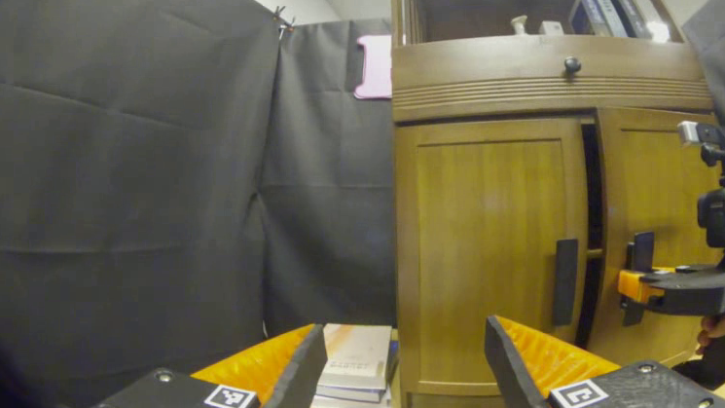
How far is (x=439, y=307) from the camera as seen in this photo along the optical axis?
0.36 meters

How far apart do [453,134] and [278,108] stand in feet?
2.65

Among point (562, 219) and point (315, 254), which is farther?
point (315, 254)

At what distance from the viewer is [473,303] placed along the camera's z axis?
34.6 centimetres

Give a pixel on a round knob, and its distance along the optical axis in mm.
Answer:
(572, 65), 283 mm

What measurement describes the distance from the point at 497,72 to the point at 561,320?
366 mm

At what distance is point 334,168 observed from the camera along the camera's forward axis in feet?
3.11

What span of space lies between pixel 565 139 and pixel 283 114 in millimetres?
891

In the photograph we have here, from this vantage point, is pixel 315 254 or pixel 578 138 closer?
pixel 578 138

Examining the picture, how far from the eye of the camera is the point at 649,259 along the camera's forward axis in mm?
245

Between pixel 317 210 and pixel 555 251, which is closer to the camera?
pixel 555 251

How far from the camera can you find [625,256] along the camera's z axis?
27.9cm

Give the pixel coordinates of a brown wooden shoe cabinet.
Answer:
[490, 228]

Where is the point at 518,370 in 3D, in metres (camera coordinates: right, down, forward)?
(0.053, 0.072, 0.088)

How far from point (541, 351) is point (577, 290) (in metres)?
0.28

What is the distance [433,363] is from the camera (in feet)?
1.20

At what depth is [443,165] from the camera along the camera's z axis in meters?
0.35

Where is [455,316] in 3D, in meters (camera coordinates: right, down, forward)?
(0.112, 0.164, 0.353)

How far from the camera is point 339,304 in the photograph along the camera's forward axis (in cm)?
97.9
